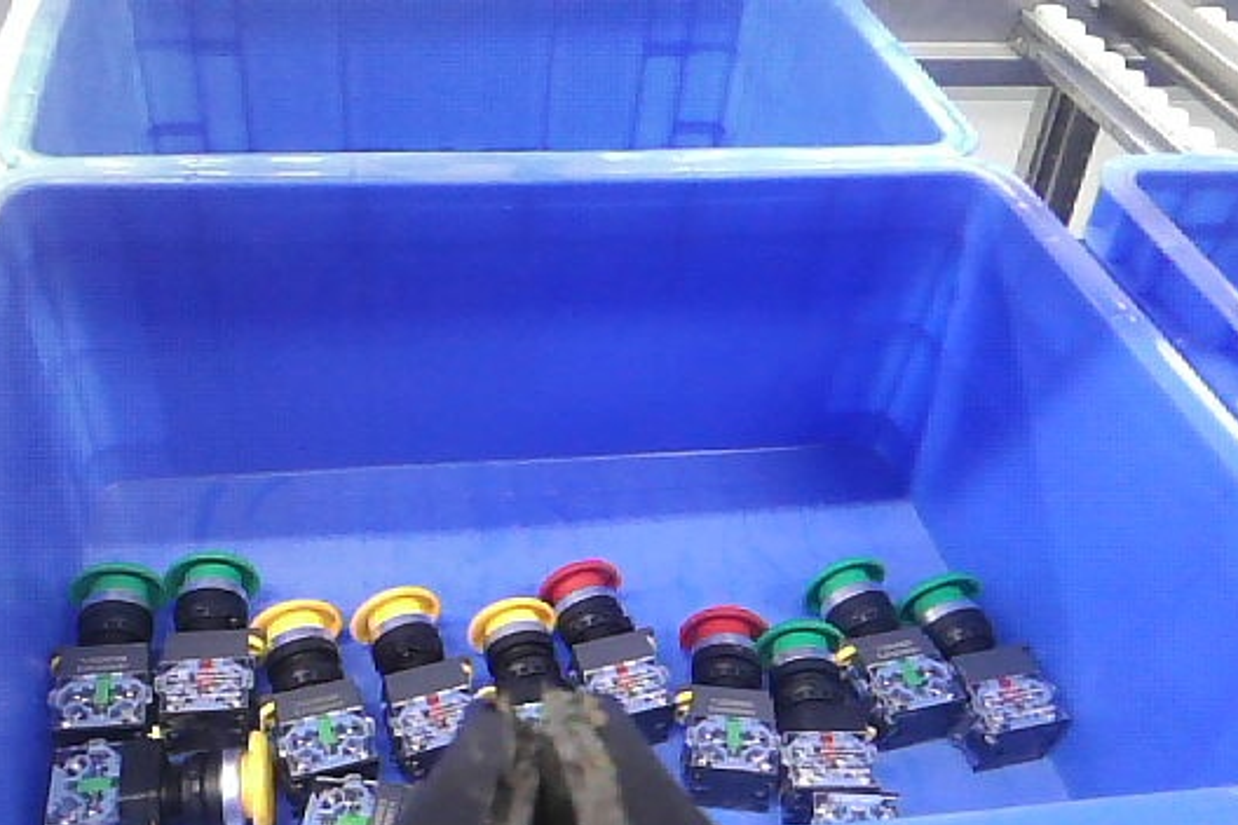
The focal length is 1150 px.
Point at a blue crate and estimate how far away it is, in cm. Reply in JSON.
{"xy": [120, 76], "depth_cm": 66.4}
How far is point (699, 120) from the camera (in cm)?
80.1
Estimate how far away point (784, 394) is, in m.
0.577
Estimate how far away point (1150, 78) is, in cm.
111.8
